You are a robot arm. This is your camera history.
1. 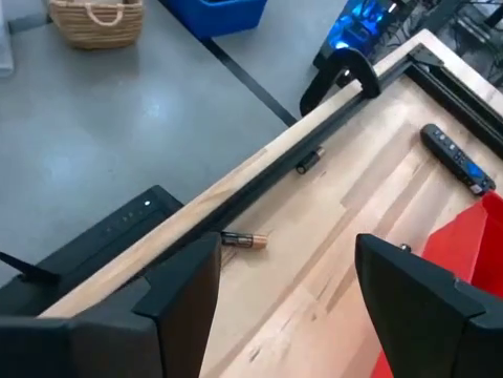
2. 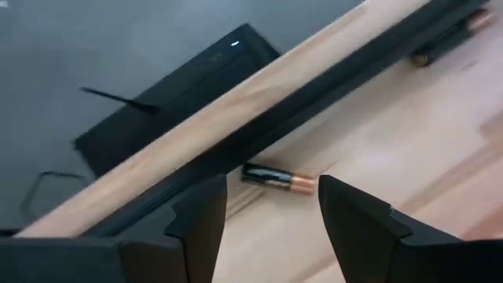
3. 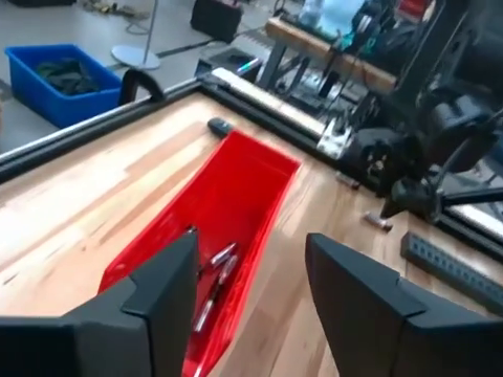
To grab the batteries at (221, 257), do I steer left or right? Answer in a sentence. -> The lateral correction needed for the batteries at (221, 257) is to the left.
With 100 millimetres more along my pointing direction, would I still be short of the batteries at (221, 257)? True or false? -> True.
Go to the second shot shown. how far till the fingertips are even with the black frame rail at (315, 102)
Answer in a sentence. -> Projected onto the approach axis, the distance from the fingertips to the black frame rail at (315, 102) comes to 58 millimetres.
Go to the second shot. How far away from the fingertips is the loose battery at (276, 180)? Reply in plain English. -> Distance from the fingertips to the loose battery at (276, 180): 57 millimetres.
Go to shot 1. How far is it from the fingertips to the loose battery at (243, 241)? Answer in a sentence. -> The Euclidean distance from the gripper fingertips to the loose battery at (243, 241) is 243 millimetres.
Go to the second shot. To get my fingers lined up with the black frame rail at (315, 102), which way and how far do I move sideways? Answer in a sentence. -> The horizontal offset in the image from the tool tip to the black frame rail at (315, 102) is 28 millimetres right.
